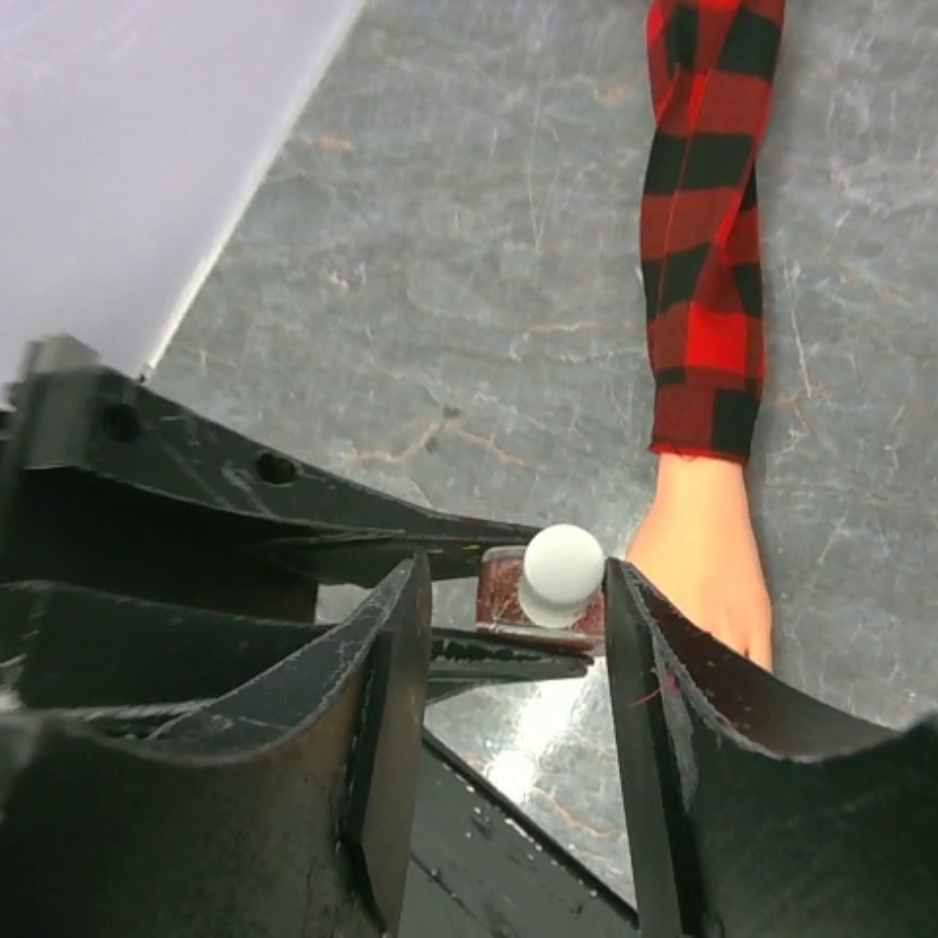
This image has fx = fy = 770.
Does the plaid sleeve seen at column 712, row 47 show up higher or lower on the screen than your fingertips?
higher

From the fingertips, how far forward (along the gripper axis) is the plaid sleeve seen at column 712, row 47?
roughly 408 millimetres

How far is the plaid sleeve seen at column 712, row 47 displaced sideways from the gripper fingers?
right 116 millimetres

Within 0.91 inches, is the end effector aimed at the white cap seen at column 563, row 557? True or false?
true

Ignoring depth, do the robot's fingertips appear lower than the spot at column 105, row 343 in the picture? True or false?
true

